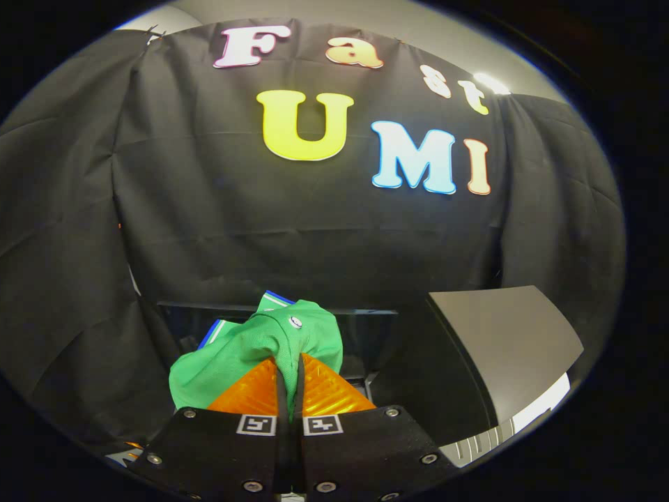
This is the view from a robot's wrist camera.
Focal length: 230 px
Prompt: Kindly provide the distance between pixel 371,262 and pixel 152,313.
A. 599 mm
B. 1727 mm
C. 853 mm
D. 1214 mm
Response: C

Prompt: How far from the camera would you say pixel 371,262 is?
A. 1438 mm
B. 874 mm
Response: B

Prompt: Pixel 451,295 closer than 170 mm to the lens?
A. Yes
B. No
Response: B

